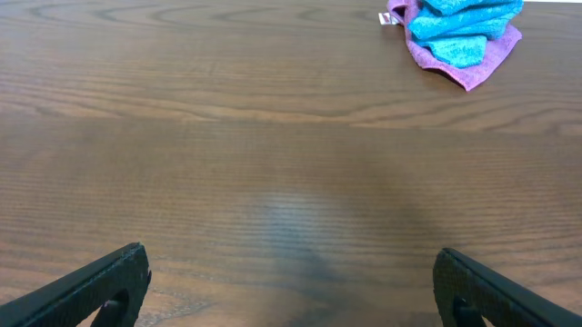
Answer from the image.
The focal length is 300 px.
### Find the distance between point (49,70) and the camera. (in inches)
That's 14.7 inches.

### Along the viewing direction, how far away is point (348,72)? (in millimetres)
377 millimetres or so.

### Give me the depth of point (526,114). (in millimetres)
I'd estimate 330 millimetres.

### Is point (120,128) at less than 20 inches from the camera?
yes

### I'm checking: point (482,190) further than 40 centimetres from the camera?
no

